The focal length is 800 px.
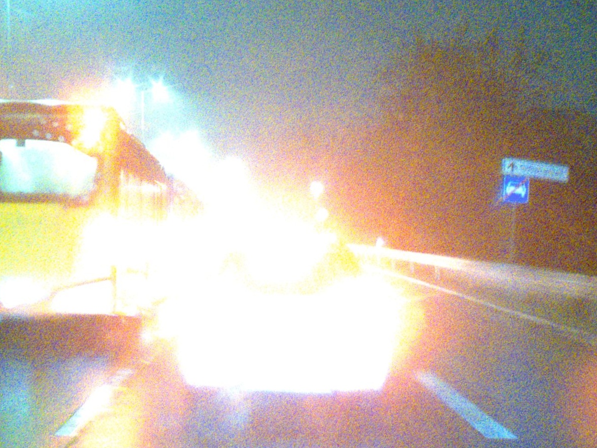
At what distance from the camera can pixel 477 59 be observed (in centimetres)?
3187

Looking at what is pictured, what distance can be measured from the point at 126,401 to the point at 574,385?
461 centimetres

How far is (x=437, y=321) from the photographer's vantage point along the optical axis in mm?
14611

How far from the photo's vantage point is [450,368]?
9.35m

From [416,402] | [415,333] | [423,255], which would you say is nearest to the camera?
[416,402]

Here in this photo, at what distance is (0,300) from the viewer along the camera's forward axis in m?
10.3

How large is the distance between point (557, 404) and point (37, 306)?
6462mm

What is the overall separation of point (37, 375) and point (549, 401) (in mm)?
6335

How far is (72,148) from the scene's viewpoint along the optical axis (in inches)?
407

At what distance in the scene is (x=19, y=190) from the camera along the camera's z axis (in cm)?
1027

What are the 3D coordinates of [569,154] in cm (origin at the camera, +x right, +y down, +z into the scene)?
(663, -162, 1989)

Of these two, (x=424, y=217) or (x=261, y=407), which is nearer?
(x=261, y=407)

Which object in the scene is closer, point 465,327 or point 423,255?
point 465,327

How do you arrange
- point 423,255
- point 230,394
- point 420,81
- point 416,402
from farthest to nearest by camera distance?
point 423,255
point 420,81
point 416,402
point 230,394

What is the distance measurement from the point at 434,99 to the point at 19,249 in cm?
2456

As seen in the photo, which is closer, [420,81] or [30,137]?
[30,137]

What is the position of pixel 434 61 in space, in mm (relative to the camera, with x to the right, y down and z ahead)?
(5443, -6212, 32485)

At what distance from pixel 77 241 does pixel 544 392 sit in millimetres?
5949

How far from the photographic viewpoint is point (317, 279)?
273 inches

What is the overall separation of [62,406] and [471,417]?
18.6 feet

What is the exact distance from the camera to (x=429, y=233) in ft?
139

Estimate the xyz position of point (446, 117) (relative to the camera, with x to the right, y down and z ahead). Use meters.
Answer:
(5.85, -4.00, 32.00)

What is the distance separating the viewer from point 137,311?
13164 mm
